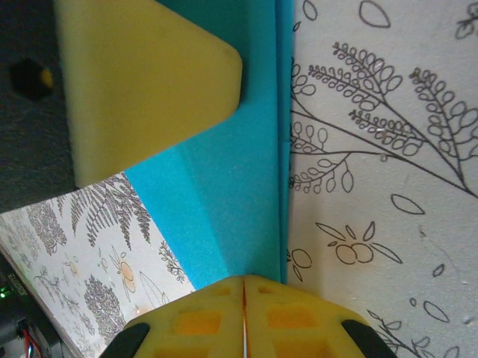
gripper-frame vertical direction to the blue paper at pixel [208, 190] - up
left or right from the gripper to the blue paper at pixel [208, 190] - left
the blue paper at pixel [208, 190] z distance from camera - 91 millimeters
